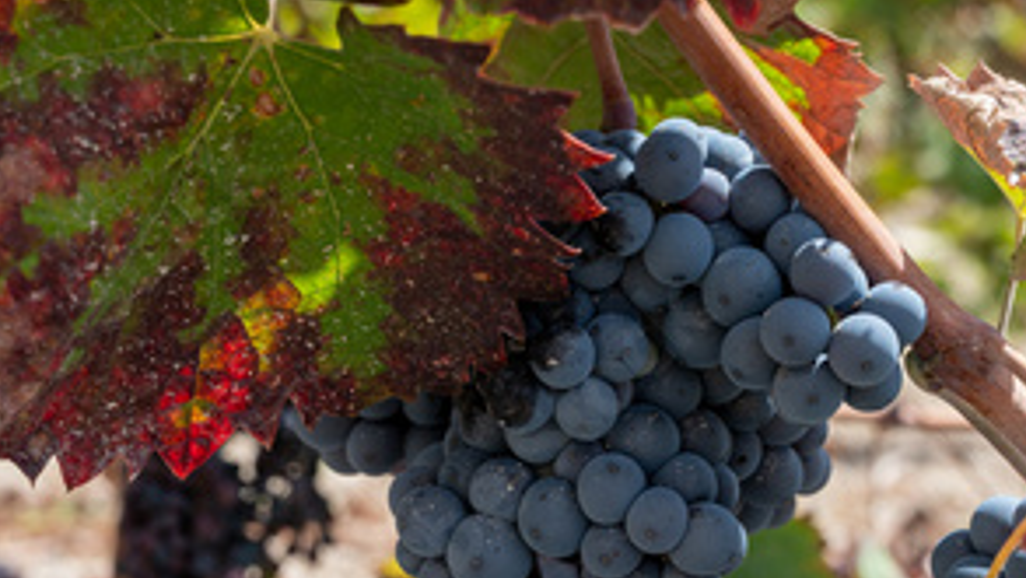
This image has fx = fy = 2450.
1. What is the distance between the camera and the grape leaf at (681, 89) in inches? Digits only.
20.0
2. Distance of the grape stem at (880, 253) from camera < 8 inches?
no
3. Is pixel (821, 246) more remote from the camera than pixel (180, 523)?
no
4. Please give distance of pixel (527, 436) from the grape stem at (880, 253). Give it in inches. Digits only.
2.9
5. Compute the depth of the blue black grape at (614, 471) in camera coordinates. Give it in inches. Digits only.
17.9
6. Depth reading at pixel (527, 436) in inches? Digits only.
18.3
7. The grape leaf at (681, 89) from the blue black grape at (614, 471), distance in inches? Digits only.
3.8
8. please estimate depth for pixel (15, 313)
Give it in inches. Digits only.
17.8
